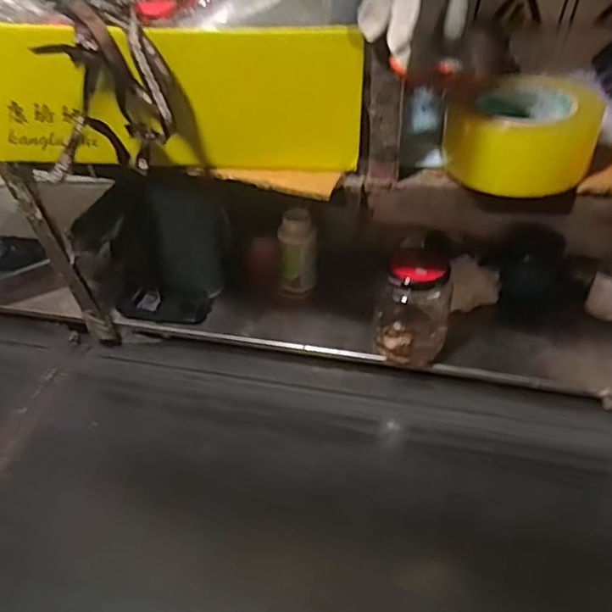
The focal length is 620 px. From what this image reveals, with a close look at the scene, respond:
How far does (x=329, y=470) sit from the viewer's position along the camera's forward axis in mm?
662

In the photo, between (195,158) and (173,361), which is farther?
(173,361)

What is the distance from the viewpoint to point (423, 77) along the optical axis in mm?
423

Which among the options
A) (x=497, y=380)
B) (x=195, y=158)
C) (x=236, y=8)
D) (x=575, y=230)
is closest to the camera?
(x=236, y=8)

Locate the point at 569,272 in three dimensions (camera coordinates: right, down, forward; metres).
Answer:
(0.348, -0.044, 0.814)

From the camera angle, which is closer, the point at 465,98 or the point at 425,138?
the point at 465,98

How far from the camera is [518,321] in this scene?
772 mm

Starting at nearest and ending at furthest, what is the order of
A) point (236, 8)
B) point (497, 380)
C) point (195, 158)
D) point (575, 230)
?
point (236, 8) < point (195, 158) < point (497, 380) < point (575, 230)

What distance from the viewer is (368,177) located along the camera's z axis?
52.7 cm

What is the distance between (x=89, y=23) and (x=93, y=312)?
1.246ft

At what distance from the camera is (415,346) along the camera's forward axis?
70.0cm

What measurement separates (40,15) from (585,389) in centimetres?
64.0

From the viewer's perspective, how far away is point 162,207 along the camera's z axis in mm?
739

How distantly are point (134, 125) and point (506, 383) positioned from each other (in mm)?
480

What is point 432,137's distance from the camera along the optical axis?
1.864 ft

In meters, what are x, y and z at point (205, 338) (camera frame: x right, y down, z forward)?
(-0.124, 0.040, 0.758)

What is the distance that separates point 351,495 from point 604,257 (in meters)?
0.433

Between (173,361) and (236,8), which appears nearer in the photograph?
(236,8)

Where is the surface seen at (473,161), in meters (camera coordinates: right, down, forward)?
(0.132, -0.114, 0.486)

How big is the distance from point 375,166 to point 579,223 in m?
0.378

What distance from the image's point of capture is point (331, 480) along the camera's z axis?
65.5 centimetres

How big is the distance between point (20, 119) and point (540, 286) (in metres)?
0.620

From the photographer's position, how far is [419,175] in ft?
1.731
